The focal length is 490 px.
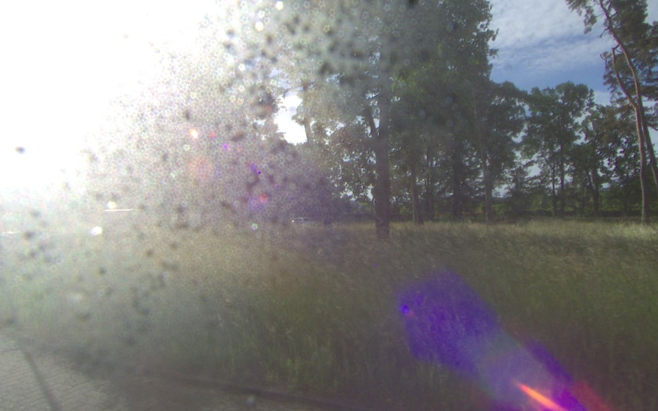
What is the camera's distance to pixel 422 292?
4123mm

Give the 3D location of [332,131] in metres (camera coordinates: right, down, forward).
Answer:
(0.11, -2.94, 20.54)

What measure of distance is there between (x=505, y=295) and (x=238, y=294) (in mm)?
2755

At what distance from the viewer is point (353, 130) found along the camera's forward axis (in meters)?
20.8

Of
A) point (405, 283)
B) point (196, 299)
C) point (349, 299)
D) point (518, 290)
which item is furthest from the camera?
point (196, 299)

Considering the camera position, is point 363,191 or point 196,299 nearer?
point 196,299

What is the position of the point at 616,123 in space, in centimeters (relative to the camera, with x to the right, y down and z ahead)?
(2790, -765, 4858)

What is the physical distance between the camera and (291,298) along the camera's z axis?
4.83 meters

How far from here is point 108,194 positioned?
50.8 metres

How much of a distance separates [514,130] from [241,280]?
44098mm

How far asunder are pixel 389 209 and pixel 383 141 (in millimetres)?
2606

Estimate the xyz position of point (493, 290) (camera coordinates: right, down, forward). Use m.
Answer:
(1.37, 0.68, 4.11)

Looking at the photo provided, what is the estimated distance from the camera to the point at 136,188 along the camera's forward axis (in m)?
54.1

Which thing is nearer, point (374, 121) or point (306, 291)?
point (306, 291)

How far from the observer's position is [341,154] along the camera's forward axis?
65.0 ft

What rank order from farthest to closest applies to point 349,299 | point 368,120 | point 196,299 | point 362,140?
point 368,120
point 362,140
point 196,299
point 349,299

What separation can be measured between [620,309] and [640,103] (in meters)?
42.2

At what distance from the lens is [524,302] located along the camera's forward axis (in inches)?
150

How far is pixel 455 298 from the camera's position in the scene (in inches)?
159

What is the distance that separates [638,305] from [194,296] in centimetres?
419

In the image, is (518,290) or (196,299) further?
(196,299)

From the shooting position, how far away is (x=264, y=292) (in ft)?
15.9

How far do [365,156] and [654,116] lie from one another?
132ft
